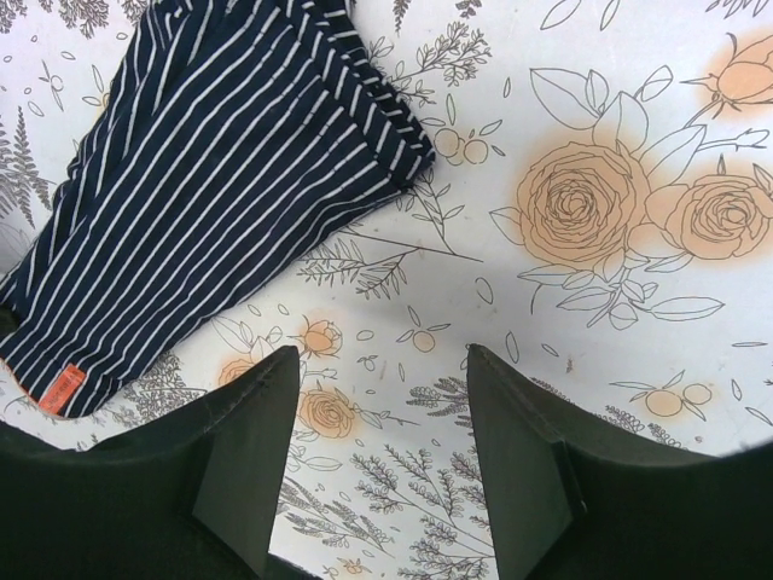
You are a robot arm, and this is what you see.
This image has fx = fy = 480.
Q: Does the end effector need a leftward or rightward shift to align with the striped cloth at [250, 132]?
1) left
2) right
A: 1
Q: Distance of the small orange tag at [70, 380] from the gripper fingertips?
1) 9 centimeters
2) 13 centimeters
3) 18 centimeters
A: 3
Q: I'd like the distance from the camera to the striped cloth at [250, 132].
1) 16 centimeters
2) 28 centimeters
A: 1
